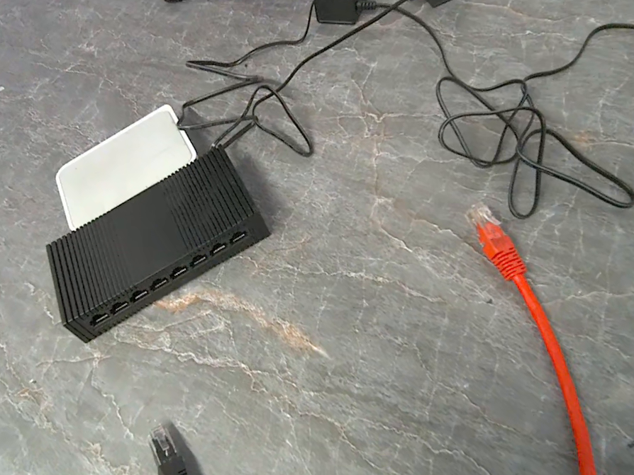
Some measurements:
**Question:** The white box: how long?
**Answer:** Maybe 10.3 cm.

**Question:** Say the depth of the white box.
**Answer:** Depth: 35.6 cm.

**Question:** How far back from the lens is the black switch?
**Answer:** Maybe 30.4 cm.

